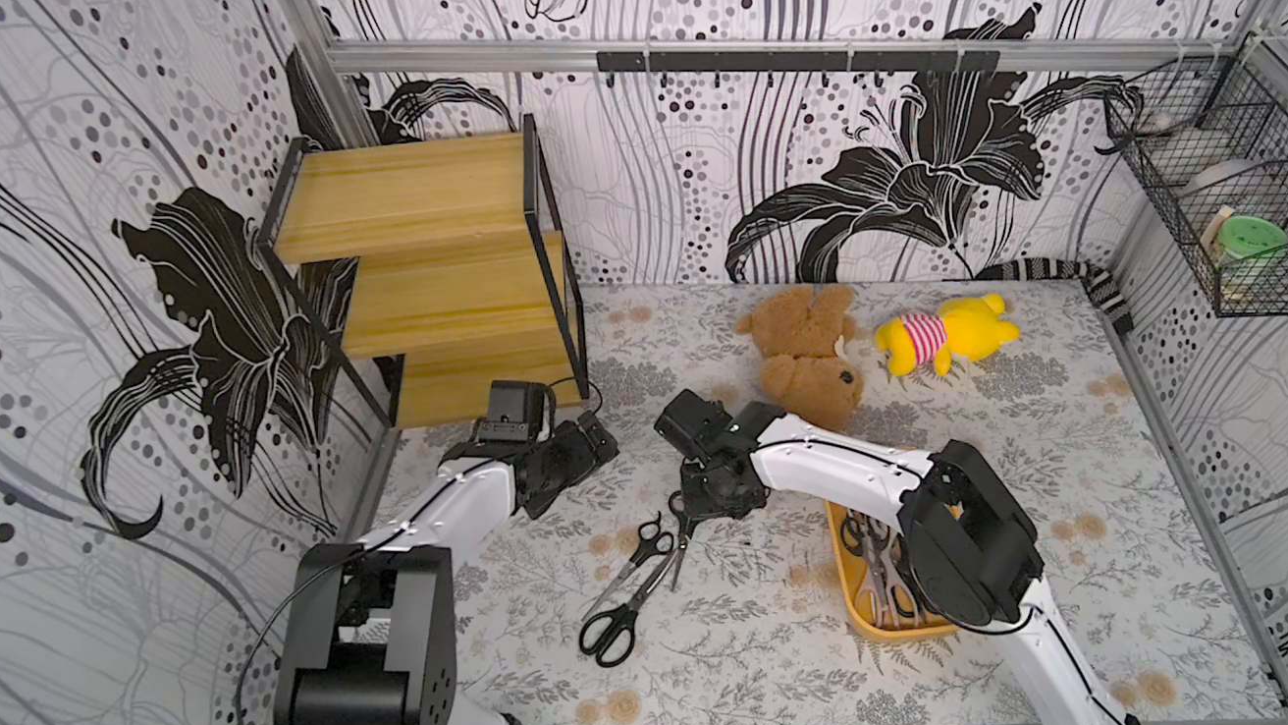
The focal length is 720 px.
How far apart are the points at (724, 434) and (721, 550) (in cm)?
26.4
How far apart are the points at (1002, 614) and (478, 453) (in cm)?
48.0
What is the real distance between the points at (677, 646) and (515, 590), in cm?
21.8
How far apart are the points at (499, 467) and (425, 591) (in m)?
0.19
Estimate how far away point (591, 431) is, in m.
0.86
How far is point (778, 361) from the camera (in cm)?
101.2
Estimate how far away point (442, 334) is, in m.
0.96
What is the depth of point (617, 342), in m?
1.16
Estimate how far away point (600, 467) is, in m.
0.84
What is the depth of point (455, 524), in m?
0.55
